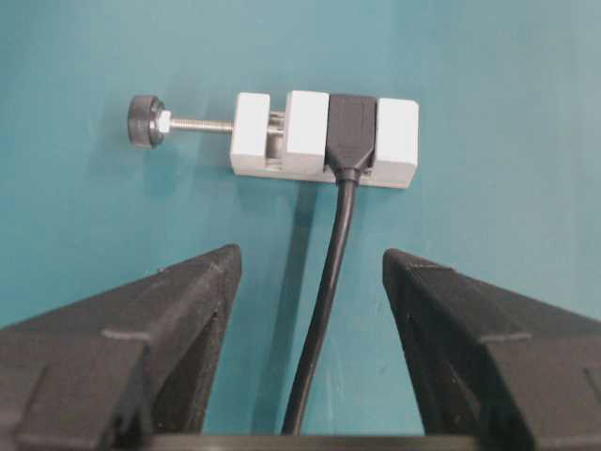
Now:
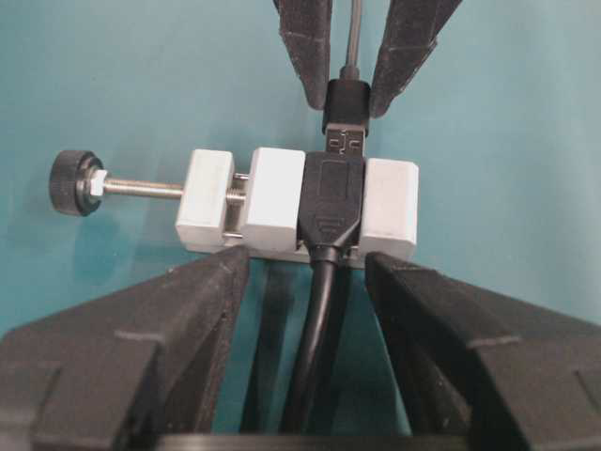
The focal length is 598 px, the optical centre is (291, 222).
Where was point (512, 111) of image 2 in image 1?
[506, 57]
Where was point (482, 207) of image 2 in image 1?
[473, 143]
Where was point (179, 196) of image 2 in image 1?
[230, 131]
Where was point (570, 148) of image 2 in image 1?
[552, 93]
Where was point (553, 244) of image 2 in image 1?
[528, 176]
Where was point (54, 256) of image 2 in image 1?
[130, 180]
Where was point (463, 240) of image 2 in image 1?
[455, 171]
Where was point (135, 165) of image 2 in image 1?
[189, 103]
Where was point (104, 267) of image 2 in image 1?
[170, 188]
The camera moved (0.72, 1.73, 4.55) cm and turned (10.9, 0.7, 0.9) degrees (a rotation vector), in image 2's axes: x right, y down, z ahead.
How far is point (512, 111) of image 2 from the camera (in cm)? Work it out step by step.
In image 1: (506, 57)
Lens distortion: small
Corrected for the turn = (506, 57) rotated by (-10.9, -0.7, -0.9) degrees = (489, 172)
Shift in y = 172 − 111 = 61 px
Pixels from centre = 172 − 222 = -50 px
Depth = (focal length × move down − pixels from centre × move ahead) ÷ shift = (598 × 1.73 − (-50) × 4.55) ÷ 61 = (1034.54 − (-227.5)) ÷ 61 = 1262.04 ÷ 61 = 20.7 cm
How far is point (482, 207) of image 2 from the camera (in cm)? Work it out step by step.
In image 1: (473, 143)
Lens distortion: small
Corrected for the turn = (473, 143) rotated by (-10.9, -0.7, -0.9) degrees = (463, 255)
Shift in y = 255 − 207 = 48 px
Pixels from centre = 255 − 222 = 33 px
Depth = (focal length × move down − pixels from centre × move ahead) ÷ shift = (598 × 1.73 − 33 × 4.55) ÷ 48 = (1034.54 − 150.15) ÷ 48 = 884.39 ÷ 48 = 18.4 cm
